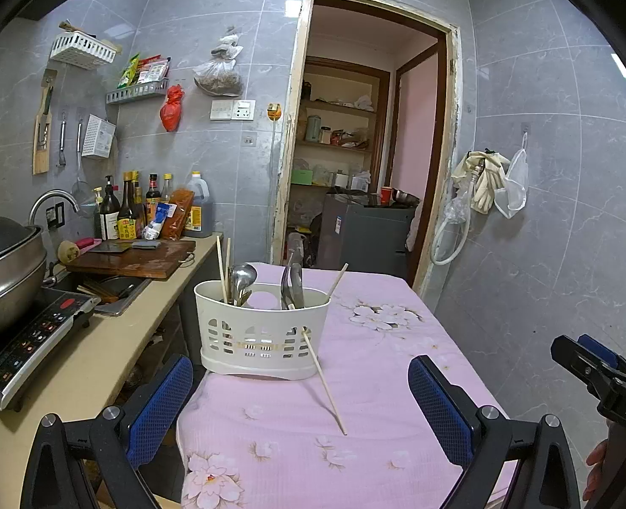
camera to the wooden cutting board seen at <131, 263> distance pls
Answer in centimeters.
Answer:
About 57.9 centimeters from the camera.
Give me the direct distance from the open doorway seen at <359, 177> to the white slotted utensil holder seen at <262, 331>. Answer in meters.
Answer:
Roughly 2.061 meters in a straight line.
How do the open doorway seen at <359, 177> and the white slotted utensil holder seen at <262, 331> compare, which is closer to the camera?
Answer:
The white slotted utensil holder, I think.
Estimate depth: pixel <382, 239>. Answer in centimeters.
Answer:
I'd estimate 150.4 centimeters.
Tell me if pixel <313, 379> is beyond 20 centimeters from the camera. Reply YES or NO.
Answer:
YES.
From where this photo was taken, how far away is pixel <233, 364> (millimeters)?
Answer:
Its depth is about 340 millimeters.
